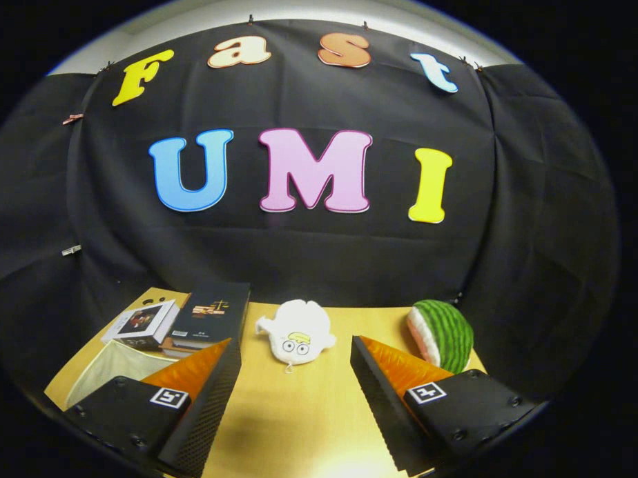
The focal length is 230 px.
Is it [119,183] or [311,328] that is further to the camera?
[119,183]

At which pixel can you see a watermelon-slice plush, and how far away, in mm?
(442, 334), 402 mm

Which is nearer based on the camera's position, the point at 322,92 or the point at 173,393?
the point at 173,393

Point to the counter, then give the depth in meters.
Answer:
(291,416), 0.308 meters

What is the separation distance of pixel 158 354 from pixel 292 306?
396 millimetres

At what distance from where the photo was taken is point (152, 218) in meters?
0.703

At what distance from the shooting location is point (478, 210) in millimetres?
790

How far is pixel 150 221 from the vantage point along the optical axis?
0.703 metres

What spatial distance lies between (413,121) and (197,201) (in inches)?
32.83

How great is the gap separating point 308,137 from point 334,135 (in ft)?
0.271

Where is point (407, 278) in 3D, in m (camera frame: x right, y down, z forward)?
(0.367, 0.179, 0.869)

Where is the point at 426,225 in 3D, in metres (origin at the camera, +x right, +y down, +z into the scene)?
(0.410, -0.062, 0.797)

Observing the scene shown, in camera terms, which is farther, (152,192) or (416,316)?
(152,192)

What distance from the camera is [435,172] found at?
0.725 m

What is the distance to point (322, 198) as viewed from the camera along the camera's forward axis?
735 mm

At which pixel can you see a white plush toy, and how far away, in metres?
(297, 334), 0.460 metres

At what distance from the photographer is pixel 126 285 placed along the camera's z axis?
0.762 meters

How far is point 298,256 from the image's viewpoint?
2.616 ft

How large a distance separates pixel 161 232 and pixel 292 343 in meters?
0.684

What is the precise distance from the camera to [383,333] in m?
0.576
